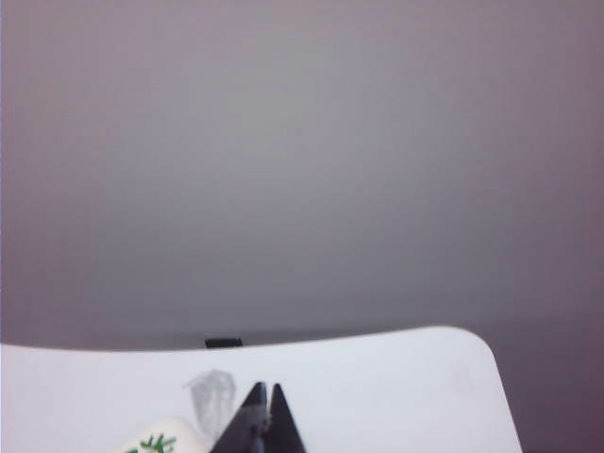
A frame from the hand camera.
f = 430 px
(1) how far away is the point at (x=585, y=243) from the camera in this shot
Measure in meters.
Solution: Approximately 0.726 meters
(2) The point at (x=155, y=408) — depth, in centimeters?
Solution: Approximately 45.8 centimeters
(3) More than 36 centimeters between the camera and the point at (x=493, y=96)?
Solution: Yes
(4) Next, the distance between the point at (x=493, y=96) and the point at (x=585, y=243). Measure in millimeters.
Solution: Approximately 302 millimeters
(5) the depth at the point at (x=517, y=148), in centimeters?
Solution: Approximately 67.7 centimeters
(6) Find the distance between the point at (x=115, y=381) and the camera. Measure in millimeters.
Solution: Approximately 508 millimeters
